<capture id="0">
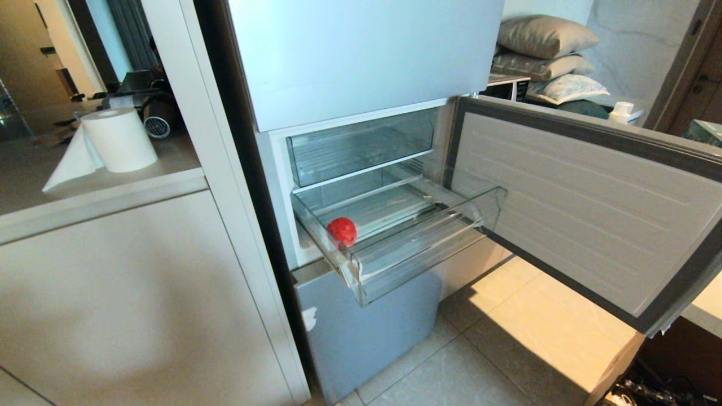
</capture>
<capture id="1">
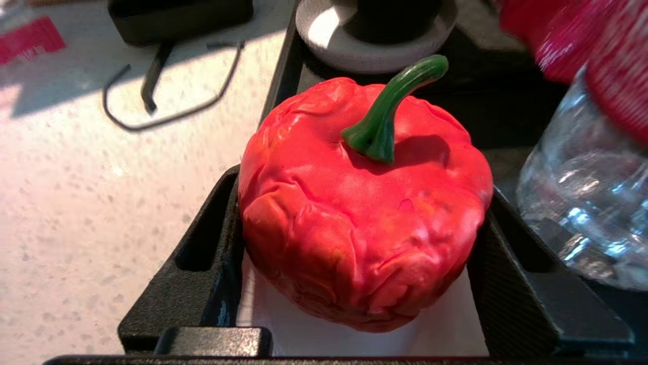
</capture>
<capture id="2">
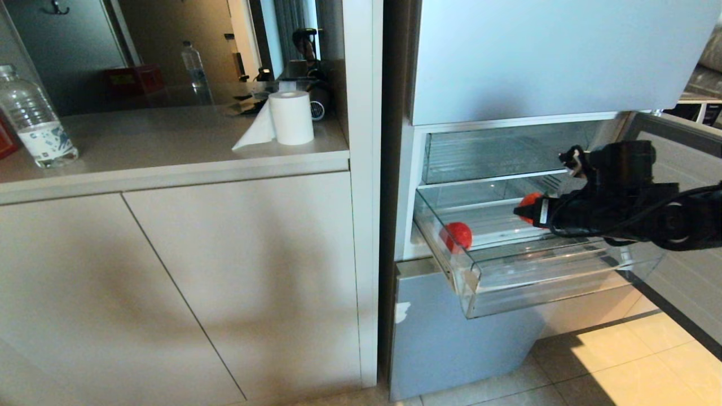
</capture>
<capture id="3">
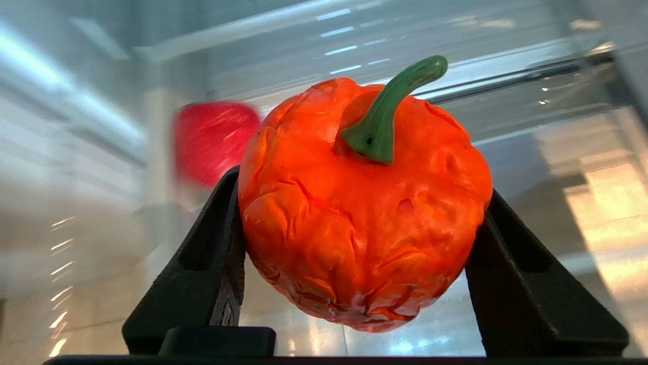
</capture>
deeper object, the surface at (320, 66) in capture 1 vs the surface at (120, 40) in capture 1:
surface at (120, 40) in capture 1
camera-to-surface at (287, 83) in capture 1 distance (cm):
23.6
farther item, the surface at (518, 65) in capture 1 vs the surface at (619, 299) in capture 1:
surface at (518, 65) in capture 1
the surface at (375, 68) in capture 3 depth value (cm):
35.1
